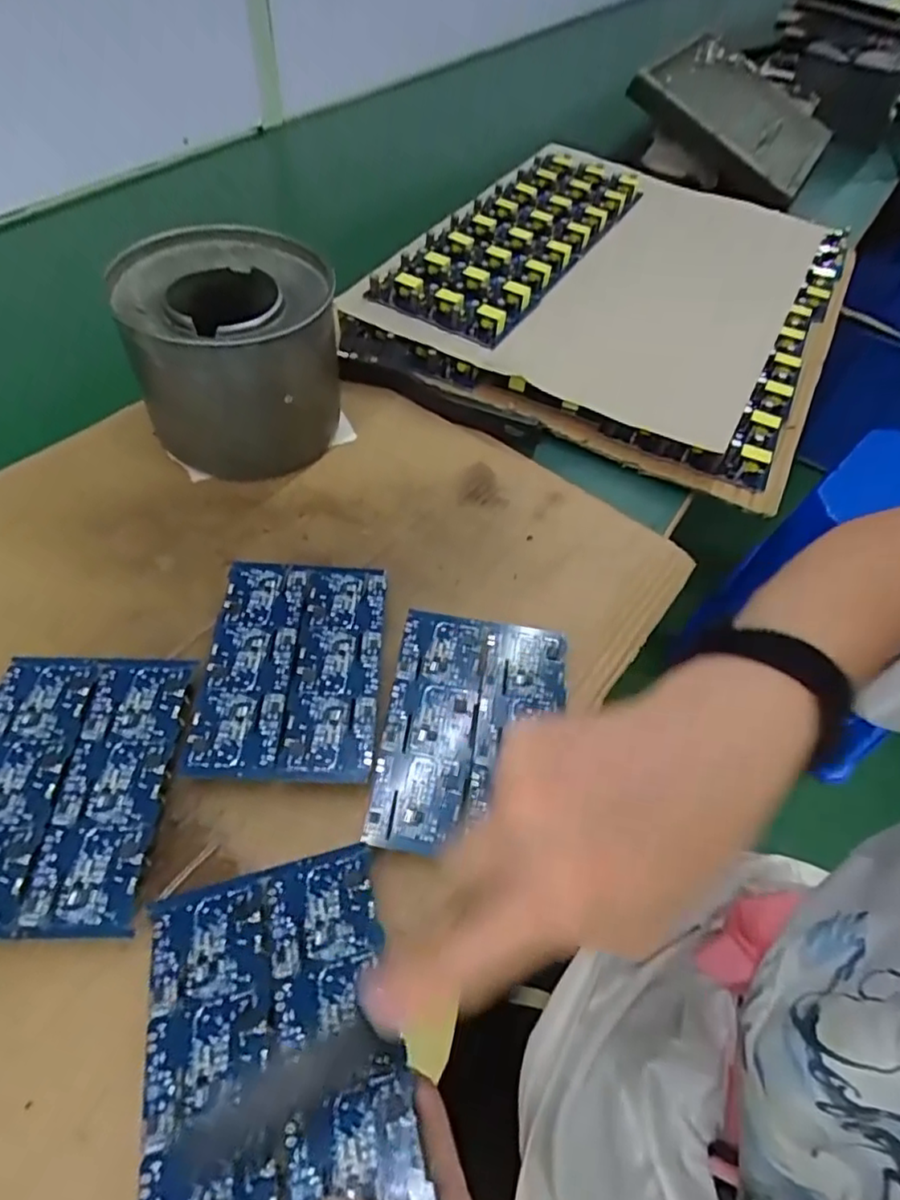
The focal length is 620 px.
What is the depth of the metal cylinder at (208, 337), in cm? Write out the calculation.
Edge pixels: (228, 225), (228, 481)
True size: about 18.1 cm
Apparent size = 481 - 225 = 256 px
Depth = focal length * true size / apparent size = 620 * 18.1 / 256 = 43.8 cm
